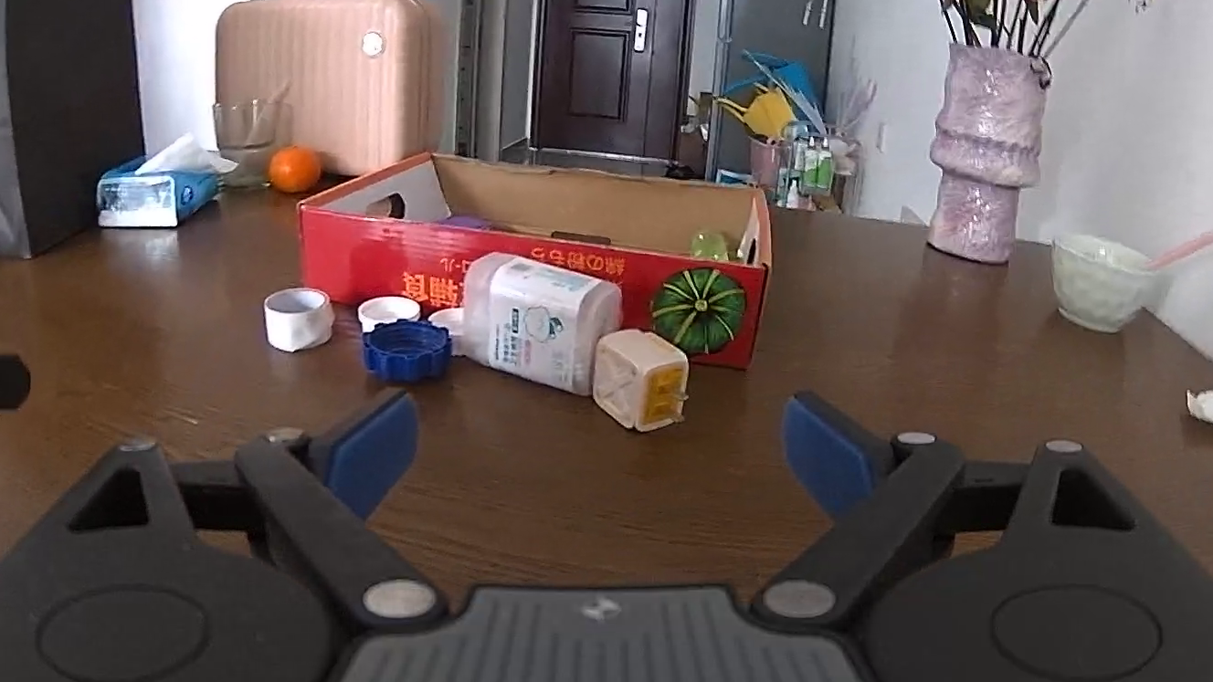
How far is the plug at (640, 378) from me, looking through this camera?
In this image, the depth of the plug at (640, 378) is roughly 33.4 cm.
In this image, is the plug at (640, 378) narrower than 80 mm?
yes
